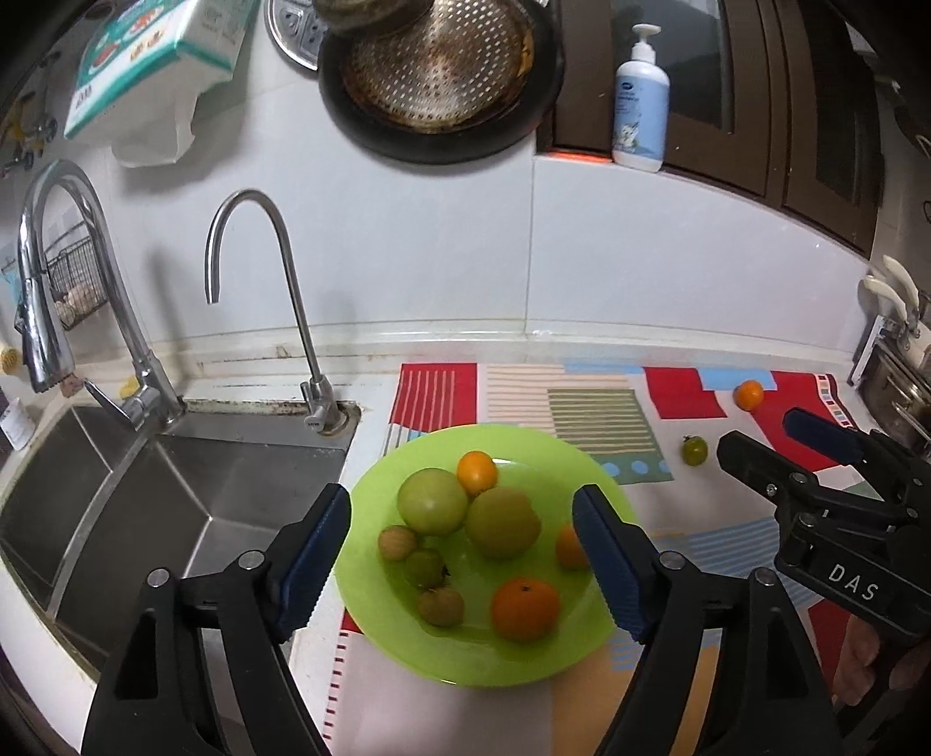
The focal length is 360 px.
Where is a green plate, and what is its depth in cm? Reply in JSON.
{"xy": [538, 463], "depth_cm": 29.8}
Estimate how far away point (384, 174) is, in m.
0.306
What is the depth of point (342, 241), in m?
0.352
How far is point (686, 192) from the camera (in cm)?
29.2
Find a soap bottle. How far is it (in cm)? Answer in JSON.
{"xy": [638, 145], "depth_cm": 27.7}
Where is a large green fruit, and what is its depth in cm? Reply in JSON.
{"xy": [431, 497], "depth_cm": 23.2}
